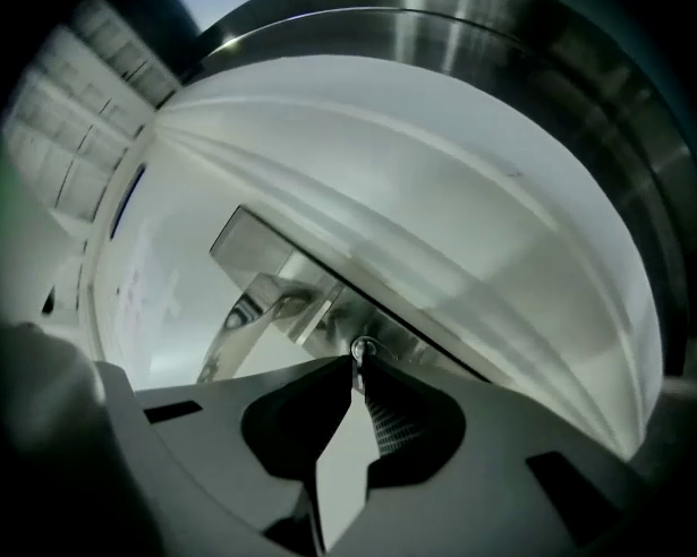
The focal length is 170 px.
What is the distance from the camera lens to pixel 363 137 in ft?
0.365

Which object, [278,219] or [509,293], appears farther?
[278,219]

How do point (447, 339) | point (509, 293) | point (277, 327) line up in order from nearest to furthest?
1. point (509, 293)
2. point (447, 339)
3. point (277, 327)

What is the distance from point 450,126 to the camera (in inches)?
3.85

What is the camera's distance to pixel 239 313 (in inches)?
3.33

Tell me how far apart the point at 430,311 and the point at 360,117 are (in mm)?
170

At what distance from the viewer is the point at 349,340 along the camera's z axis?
0.137 m

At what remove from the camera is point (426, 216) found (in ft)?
0.352

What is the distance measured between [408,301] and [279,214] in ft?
0.481

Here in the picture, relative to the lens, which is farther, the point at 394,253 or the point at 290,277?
the point at 290,277

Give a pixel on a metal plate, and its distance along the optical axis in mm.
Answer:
[337,319], 139 mm

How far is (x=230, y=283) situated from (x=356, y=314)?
0.144 meters

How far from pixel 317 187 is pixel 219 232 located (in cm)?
14.5

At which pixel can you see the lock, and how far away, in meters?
[363,348], 0.130 meters

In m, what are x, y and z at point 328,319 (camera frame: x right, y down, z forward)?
(-0.017, 0.035, 0.141)

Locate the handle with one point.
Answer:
(246, 328)

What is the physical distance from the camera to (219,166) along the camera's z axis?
0.163m

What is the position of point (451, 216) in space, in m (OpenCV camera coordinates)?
(0.070, -0.042, 0.101)

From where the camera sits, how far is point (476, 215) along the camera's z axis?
0.095m

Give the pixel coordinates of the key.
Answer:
(356, 376)

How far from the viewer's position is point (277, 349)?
15.7cm
